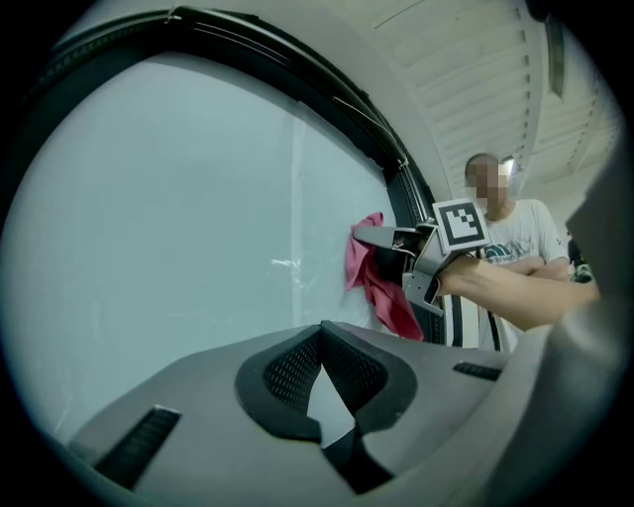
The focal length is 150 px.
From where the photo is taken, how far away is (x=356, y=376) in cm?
6.8

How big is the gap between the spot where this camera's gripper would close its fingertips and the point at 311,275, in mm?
97

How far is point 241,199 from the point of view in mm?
161

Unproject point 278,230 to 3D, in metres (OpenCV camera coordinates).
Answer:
(-0.052, -0.028, 0.186)

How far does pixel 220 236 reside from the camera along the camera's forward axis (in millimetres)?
138

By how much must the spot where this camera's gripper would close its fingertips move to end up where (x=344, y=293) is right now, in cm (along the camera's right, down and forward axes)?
(3.3, 1.5, 12.7)

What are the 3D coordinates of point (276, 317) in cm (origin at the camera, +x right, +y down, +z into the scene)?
(-4.8, 7.4, 15.6)

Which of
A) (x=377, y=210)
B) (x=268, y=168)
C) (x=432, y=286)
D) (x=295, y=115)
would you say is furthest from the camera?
(x=377, y=210)

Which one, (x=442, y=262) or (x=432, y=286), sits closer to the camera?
(x=442, y=262)

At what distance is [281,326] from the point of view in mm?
157

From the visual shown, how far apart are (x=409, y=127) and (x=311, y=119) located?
154.0 cm

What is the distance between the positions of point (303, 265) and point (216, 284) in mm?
107

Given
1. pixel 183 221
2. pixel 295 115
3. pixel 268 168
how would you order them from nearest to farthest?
pixel 183 221
pixel 268 168
pixel 295 115

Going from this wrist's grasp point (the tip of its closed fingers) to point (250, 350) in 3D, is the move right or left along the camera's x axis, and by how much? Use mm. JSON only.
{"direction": "left", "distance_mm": 44}

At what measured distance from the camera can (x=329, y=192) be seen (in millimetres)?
278

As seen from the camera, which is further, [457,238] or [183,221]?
[457,238]

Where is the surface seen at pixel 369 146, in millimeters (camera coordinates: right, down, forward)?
(179, -377, 450)

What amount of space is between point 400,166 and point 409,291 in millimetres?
542

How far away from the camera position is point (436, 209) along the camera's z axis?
158 mm

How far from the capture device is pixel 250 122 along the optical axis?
0.190 metres

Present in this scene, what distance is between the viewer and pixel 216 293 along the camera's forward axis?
12.3cm

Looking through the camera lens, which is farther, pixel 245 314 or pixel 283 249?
pixel 283 249

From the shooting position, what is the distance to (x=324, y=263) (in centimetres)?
22.4

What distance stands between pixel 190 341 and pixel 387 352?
154mm

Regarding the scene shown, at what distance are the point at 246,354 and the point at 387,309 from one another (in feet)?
0.808

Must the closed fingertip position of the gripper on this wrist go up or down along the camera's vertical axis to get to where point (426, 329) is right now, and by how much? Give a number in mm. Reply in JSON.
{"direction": "down", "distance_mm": 175}

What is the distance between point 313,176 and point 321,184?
2.1cm
